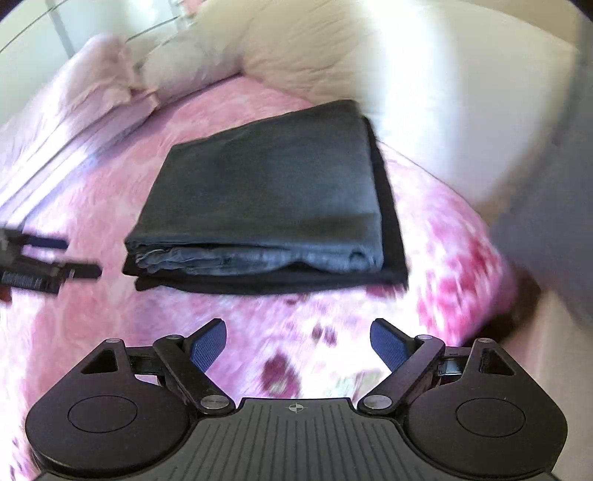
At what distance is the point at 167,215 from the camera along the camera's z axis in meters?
0.330

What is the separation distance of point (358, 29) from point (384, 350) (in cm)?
49.7

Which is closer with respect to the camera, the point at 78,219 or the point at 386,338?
the point at 386,338

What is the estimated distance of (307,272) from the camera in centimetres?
30.4

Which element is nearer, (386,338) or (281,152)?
(386,338)

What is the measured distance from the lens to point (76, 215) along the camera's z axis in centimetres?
52.1

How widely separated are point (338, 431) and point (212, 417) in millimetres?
28

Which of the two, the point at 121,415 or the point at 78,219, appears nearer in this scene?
the point at 121,415

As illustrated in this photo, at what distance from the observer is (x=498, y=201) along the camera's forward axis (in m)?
0.300

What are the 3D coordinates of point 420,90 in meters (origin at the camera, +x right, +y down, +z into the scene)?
(0.182, -0.242, 0.321)

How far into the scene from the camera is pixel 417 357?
2.88 inches

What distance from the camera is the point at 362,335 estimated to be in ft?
0.911

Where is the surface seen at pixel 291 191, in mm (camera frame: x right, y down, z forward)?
(-8, -77, 330)

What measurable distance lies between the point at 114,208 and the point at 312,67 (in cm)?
51.4

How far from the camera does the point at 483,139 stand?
0.921 ft

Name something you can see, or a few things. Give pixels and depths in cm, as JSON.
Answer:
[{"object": "flatter black garment", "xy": [392, 236], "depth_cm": 31.5}, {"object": "folded dark grey garment", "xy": [267, 184], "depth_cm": 33.9}]

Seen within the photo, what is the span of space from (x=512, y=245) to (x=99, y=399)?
1.335ft

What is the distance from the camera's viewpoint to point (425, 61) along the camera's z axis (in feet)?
0.955
